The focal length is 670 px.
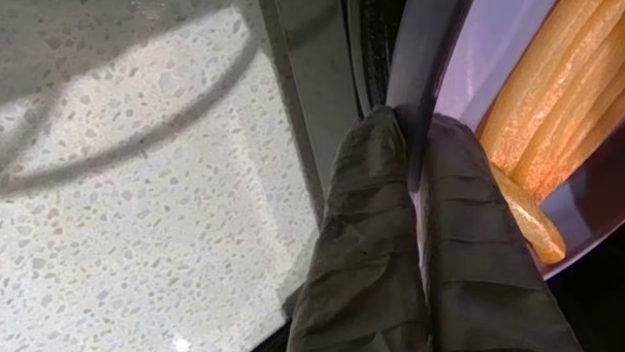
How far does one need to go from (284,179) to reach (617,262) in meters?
0.138

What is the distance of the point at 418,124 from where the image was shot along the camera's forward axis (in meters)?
0.123

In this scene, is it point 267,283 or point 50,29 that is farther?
point 267,283

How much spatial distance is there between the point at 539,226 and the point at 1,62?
148mm

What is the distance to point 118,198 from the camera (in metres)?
0.221

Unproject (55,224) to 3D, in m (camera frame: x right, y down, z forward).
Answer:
(-0.078, 0.015, 0.210)

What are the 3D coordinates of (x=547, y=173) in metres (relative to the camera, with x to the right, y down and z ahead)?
(0.069, -0.001, 0.194)

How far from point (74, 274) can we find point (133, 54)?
0.264ft

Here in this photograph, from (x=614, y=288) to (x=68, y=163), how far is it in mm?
204

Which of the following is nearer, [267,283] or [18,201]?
[18,201]

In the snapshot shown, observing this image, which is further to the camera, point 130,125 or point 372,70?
point 130,125

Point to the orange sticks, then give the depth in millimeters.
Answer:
[592,43], 178 millimeters

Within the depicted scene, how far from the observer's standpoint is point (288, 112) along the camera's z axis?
25.2 centimetres

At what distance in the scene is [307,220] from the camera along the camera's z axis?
305mm

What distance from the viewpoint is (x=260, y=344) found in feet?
1.120

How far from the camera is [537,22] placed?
0.172 metres

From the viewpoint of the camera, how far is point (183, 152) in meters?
0.228

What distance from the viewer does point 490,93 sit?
0.177 metres
